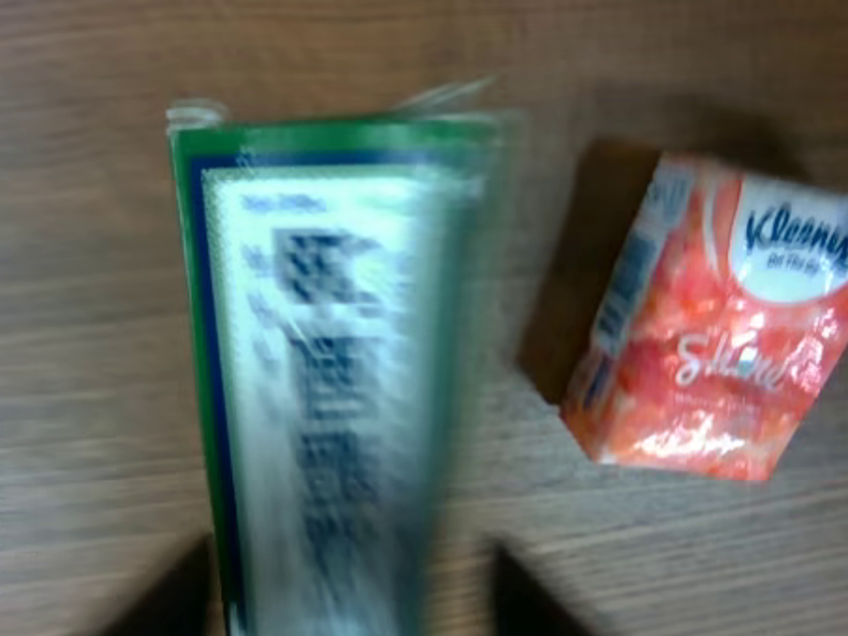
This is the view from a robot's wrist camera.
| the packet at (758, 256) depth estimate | 128 mm. |
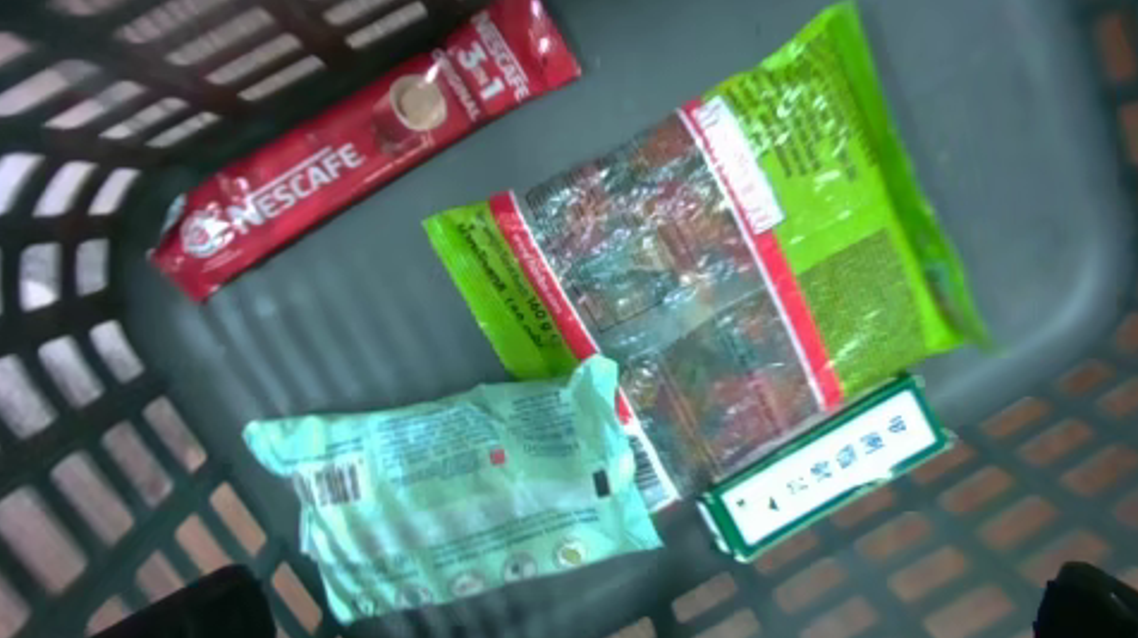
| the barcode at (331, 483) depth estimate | 262 mm. |
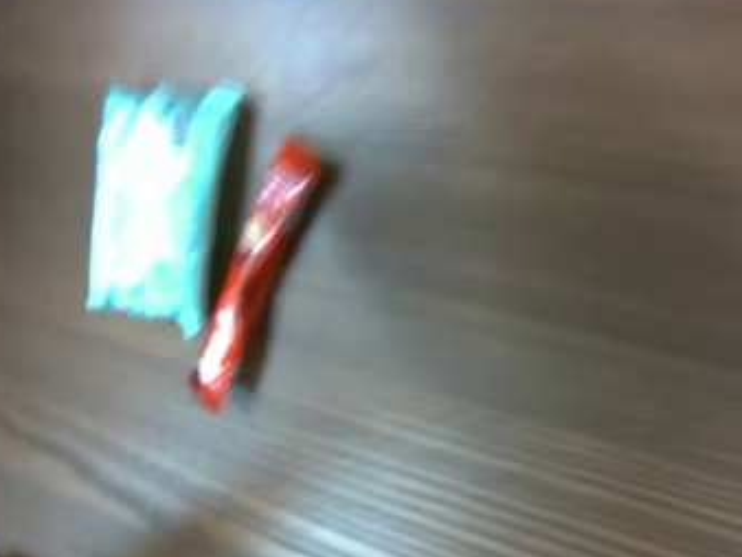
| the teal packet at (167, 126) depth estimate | 371 mm. |
